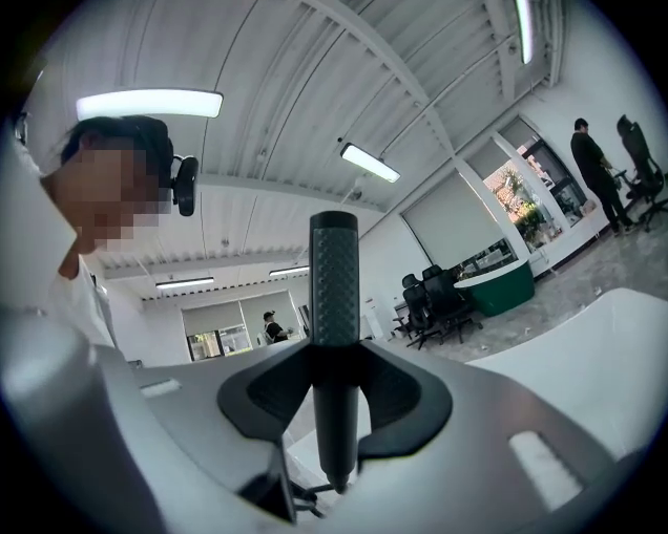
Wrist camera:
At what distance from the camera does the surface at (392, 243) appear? 3512 millimeters
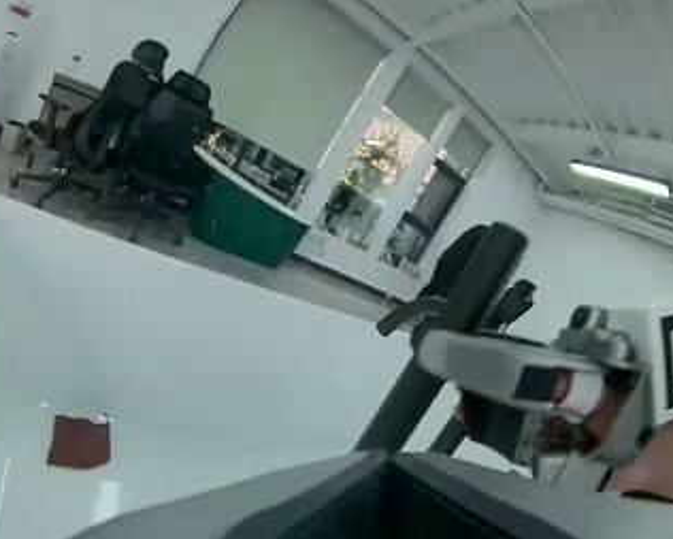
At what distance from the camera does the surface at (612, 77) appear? 1823 millimeters
